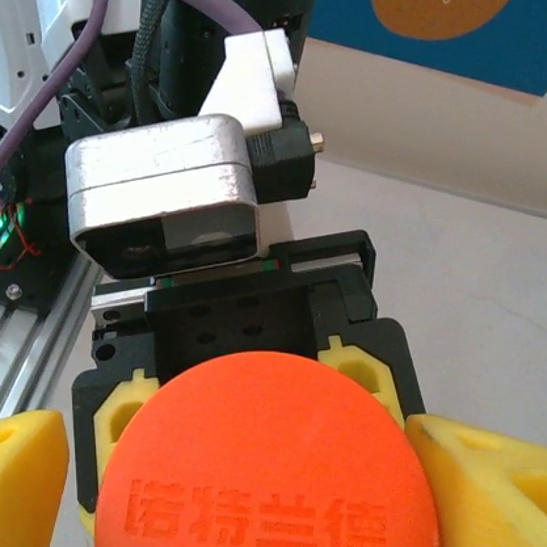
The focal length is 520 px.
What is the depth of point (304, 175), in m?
0.12
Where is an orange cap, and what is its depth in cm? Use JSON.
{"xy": [260, 462], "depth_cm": 7.7}
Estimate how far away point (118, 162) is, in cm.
11.2
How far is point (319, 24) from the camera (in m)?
0.64
